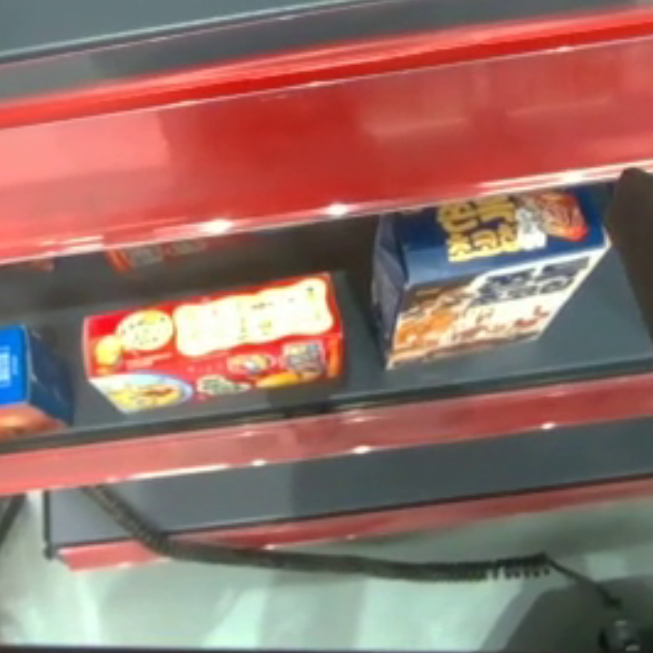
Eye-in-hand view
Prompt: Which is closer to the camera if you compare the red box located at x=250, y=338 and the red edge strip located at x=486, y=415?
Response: The red box

